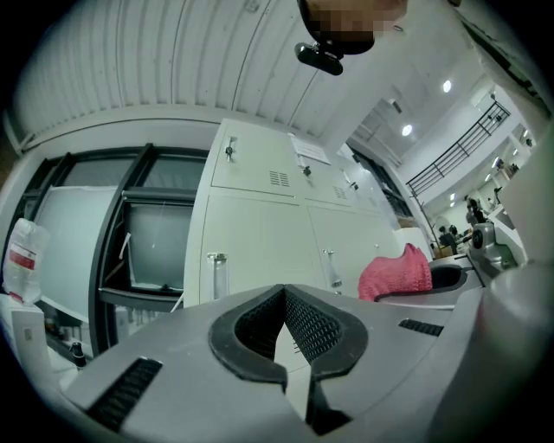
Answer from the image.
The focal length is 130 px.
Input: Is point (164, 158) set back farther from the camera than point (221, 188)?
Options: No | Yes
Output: Yes
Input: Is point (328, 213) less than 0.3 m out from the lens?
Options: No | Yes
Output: No
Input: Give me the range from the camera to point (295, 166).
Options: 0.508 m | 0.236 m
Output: 0.508 m
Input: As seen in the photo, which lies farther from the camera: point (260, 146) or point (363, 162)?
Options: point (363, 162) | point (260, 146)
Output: point (363, 162)
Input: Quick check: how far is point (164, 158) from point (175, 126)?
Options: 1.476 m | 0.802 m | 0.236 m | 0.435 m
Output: 0.435 m
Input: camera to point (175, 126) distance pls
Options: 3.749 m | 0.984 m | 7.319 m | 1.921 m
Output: 0.984 m
